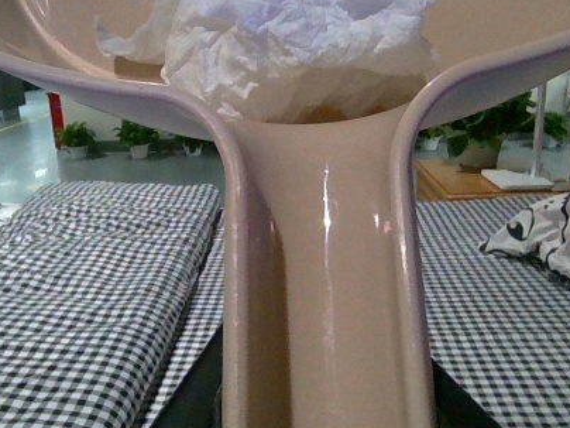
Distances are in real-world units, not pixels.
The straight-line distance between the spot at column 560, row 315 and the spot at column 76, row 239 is 93.3cm.
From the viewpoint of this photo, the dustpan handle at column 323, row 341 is 8.5cm away.
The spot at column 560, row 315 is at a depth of 95.4cm.
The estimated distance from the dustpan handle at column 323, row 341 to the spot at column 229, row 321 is 1.5cm.
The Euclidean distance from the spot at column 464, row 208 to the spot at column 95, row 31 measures 148.3cm.
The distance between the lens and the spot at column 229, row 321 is 7.8cm.
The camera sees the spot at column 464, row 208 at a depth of 154.4cm.
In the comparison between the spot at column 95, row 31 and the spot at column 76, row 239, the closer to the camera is the spot at column 95, row 31.
